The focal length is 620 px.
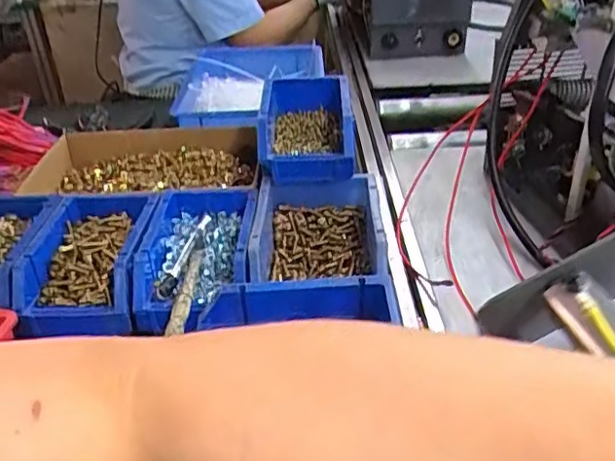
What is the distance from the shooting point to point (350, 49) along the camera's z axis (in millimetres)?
1292

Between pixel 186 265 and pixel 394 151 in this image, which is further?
pixel 394 151

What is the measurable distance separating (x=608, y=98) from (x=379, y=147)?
42.1 centimetres

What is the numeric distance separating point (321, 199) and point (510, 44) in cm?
28.5

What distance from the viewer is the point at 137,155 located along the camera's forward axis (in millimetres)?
793

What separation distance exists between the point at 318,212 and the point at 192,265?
146mm

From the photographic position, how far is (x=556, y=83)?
0.75 metres

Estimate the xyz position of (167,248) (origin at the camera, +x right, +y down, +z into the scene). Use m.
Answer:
(-0.139, 0.018, 0.614)

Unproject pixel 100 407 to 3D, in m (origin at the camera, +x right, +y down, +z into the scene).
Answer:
(-0.056, 0.048, 0.168)

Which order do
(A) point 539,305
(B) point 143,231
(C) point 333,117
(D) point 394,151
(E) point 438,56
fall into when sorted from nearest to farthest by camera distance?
1. (A) point 539,305
2. (B) point 143,231
3. (C) point 333,117
4. (D) point 394,151
5. (E) point 438,56

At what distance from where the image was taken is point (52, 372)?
0.565 ft

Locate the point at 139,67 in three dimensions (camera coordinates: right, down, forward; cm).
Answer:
(-35.9, -34.9, 131.9)

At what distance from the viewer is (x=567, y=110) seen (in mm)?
743

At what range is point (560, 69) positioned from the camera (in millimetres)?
738

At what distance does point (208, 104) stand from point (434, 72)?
1.701ft

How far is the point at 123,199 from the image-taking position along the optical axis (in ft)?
2.15

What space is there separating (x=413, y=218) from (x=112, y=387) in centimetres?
62.4

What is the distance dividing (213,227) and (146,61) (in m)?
0.82

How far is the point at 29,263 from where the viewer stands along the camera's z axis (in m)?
0.56

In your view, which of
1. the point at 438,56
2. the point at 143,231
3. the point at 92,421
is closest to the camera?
the point at 92,421

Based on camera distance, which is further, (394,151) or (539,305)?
(394,151)

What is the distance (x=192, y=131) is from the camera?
79.5cm

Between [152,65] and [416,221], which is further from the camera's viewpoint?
[152,65]
